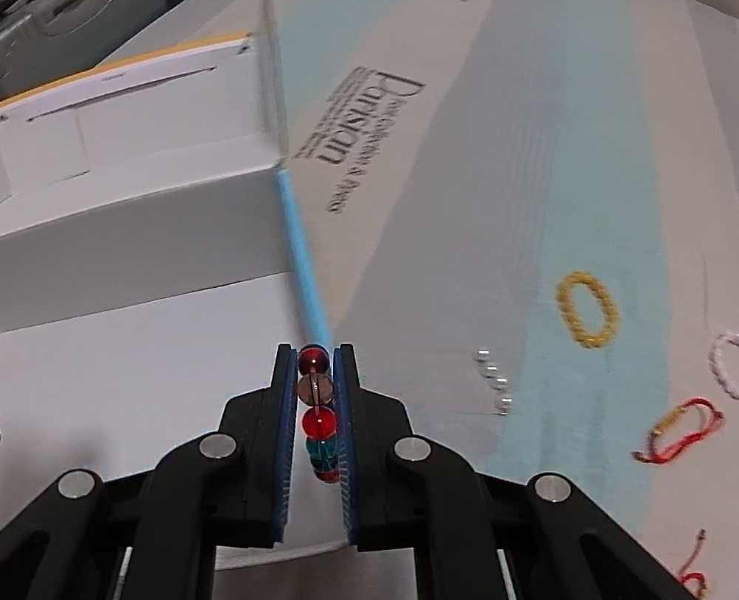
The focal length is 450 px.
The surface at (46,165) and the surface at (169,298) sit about 10.6 inches from each other.
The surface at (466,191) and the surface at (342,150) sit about 5.5 inches from each other.
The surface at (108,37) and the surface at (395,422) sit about 36.7 inches from each other.
